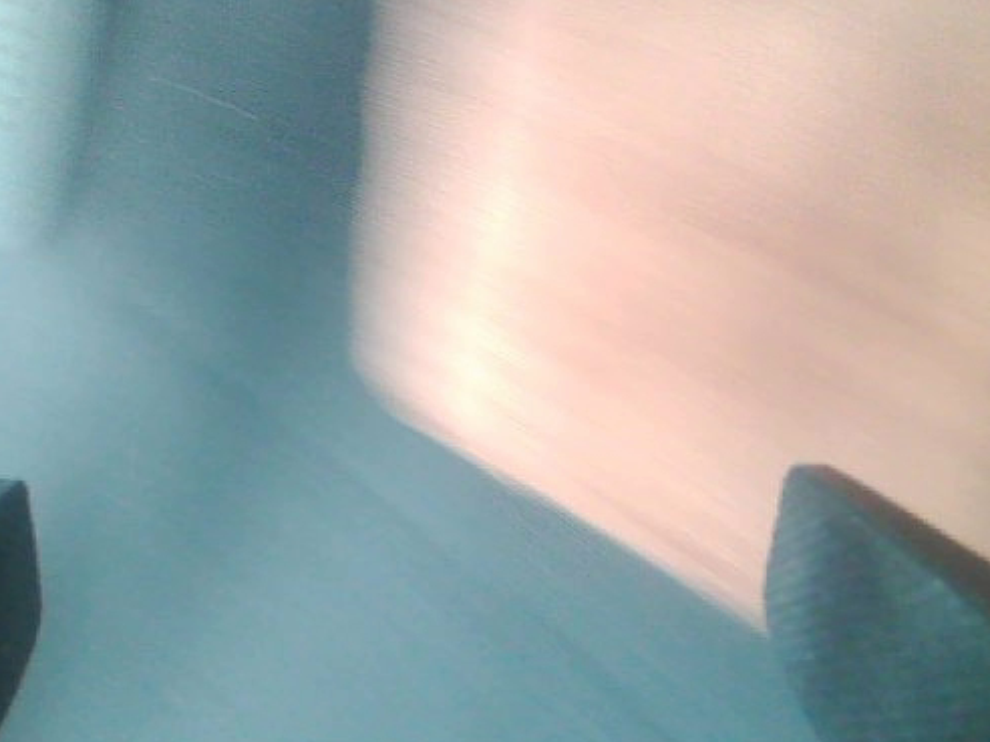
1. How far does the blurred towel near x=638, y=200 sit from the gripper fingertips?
136 millimeters.
